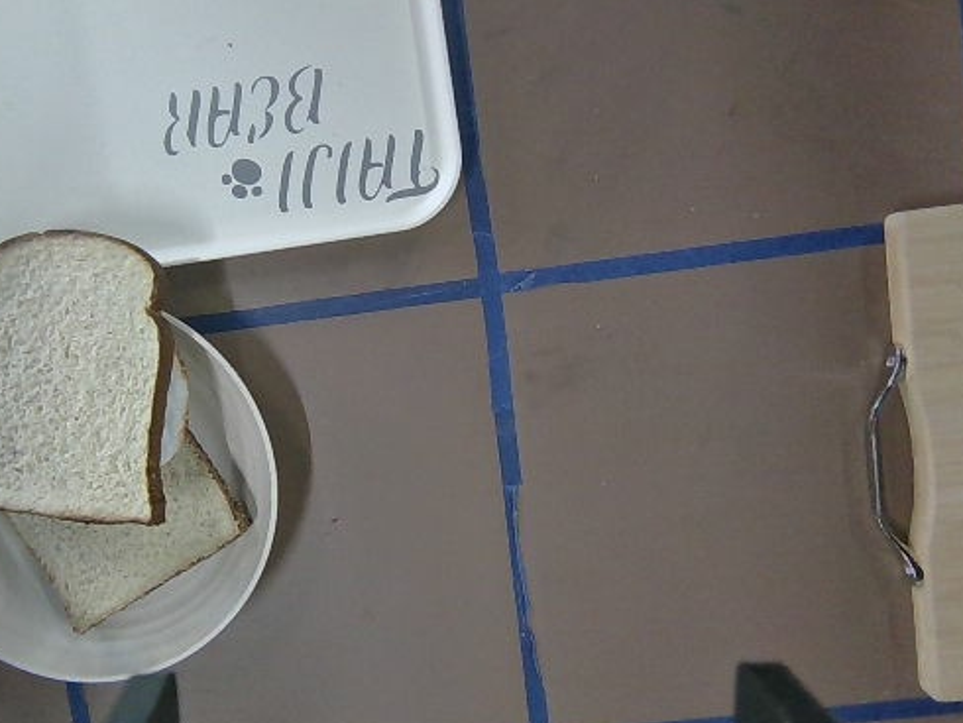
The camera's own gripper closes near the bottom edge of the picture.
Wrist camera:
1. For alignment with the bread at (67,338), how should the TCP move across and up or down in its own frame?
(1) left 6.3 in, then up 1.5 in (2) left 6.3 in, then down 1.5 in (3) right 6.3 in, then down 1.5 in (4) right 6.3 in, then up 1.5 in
1
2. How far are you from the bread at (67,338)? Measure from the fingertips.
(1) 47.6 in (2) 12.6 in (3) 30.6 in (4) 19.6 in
2
